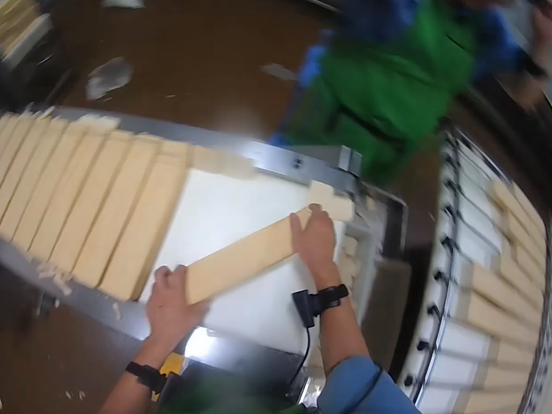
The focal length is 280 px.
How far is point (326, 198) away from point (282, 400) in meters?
0.495

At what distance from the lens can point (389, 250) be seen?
5.640ft

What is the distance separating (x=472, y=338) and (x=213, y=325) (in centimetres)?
76.8

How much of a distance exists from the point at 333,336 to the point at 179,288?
295 mm

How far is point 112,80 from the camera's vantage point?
5.062 ft

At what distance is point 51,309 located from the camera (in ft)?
3.955

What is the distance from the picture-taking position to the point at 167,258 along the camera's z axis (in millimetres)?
563

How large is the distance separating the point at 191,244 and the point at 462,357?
0.843 m

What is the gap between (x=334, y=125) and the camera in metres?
0.734

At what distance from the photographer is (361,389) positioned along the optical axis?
0.280 meters

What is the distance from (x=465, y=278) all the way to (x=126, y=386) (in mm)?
854

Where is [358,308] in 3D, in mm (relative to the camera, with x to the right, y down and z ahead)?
(362, 427, 1102)

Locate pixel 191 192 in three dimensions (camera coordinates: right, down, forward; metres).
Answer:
(-0.194, -0.035, 0.620)

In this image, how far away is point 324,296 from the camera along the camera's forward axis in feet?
1.544

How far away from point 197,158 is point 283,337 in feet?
1.492

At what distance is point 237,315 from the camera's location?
0.553 m

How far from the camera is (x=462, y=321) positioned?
0.609 m

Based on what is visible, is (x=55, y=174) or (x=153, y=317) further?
(x=55, y=174)

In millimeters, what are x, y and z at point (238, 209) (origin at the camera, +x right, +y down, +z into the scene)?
(-83, 6, 610)
